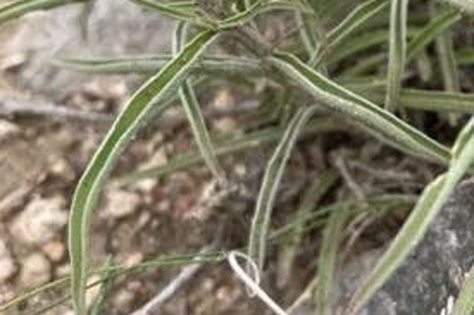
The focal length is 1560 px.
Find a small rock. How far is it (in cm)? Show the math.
Pixel: (40, 221)
Endpoints: (14, 236), (64, 205)
Apparent size = √((64 - 14)² + (236 - 205)²) = 59 px
Physical size ≈ 1.1 cm
Distance = focal length × physical size / apparent size = 1560 × 1.1 / 59 = 29.1 cm
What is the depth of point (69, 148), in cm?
31.2
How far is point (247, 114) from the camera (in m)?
0.31
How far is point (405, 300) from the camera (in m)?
0.27
